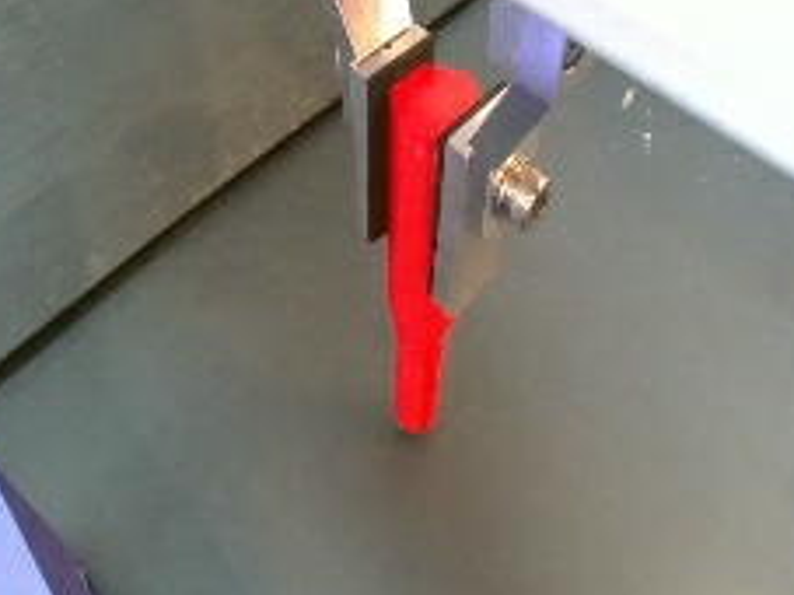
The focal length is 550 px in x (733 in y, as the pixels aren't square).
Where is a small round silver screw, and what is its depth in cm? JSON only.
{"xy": [519, 190], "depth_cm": 11.8}
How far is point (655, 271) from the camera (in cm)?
24.2
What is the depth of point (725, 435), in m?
0.202
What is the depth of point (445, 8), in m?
0.347
